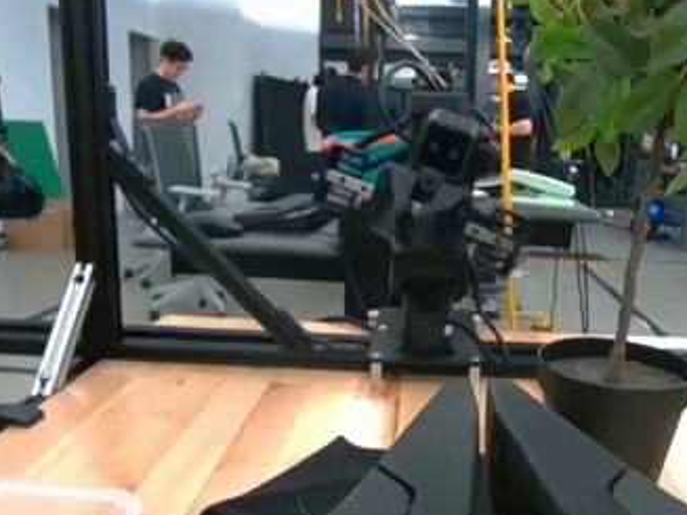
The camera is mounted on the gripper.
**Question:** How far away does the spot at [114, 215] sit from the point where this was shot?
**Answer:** approx. 76.2cm

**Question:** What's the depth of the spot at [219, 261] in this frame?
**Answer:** approx. 75.8cm

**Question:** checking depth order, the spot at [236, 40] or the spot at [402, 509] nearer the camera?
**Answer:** the spot at [402, 509]

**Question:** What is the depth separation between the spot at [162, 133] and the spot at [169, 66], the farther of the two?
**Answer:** approx. 95.8cm

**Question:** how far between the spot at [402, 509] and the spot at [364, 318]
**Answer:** approx. 97.8cm

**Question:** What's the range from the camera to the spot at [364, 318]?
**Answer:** approx. 103.8cm

